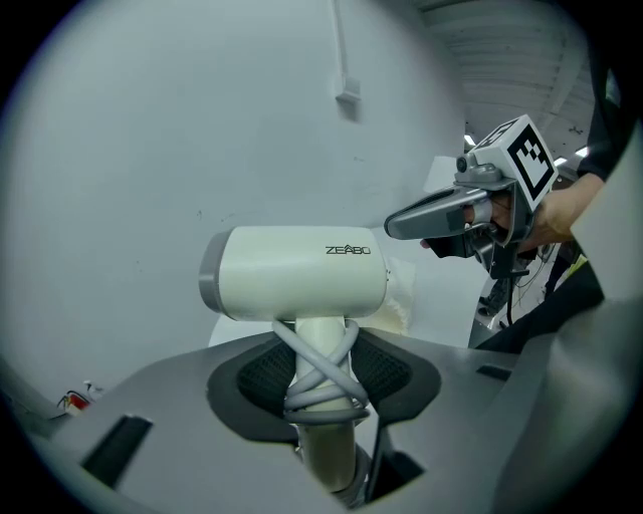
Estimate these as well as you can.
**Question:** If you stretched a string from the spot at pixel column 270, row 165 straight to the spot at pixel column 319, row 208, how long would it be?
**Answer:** 0.227 meters

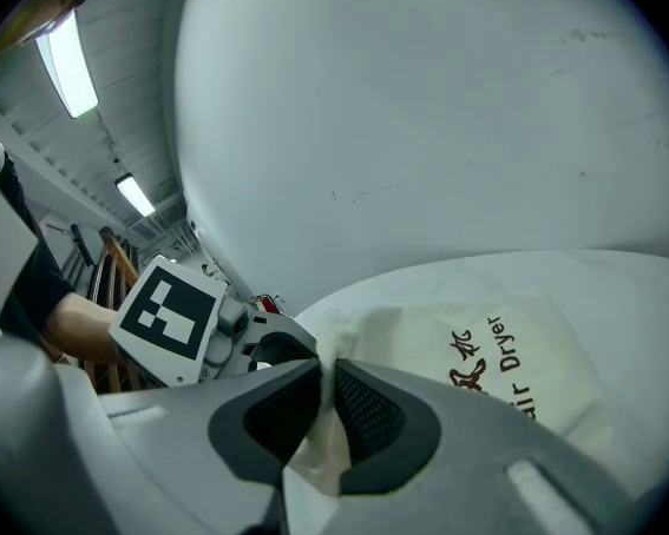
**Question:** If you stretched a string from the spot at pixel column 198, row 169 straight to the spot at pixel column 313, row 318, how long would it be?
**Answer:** 1.483 meters

